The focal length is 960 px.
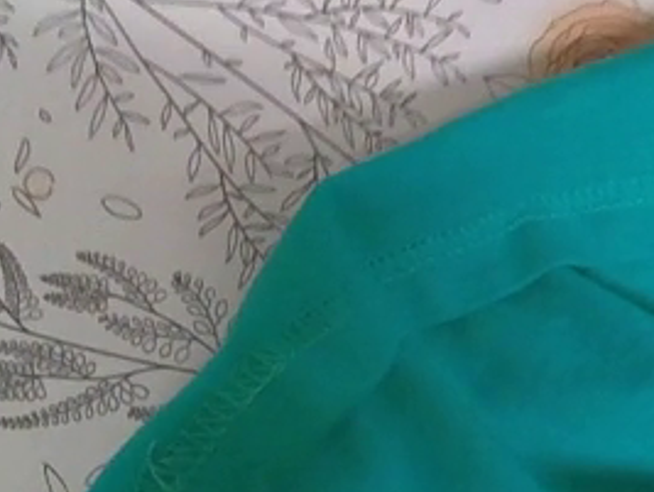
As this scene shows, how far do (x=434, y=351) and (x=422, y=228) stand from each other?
0.023 m

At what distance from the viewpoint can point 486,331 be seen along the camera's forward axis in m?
0.182

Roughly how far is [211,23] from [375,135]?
4.1 centimetres

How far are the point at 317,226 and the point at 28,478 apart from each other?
7.2cm

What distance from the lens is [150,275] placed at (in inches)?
7.57

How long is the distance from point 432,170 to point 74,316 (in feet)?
0.244

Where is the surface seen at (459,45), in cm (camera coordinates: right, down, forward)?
(2.9, -4.2, 20.8)

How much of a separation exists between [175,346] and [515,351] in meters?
0.066

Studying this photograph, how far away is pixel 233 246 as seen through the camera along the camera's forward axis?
19.5cm

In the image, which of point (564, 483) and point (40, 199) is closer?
point (564, 483)

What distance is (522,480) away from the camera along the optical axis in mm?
171

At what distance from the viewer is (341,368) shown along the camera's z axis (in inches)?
6.71

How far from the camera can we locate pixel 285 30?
0.680ft

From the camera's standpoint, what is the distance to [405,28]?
20.9cm

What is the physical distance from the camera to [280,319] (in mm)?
166

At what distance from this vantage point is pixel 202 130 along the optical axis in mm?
201

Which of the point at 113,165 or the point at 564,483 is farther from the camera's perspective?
the point at 113,165

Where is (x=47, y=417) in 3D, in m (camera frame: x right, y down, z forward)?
(-0.053, 0.033, 0.184)

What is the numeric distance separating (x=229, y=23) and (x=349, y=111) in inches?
1.21

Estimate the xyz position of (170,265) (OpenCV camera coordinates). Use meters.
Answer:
(-0.030, 0.004, 0.193)
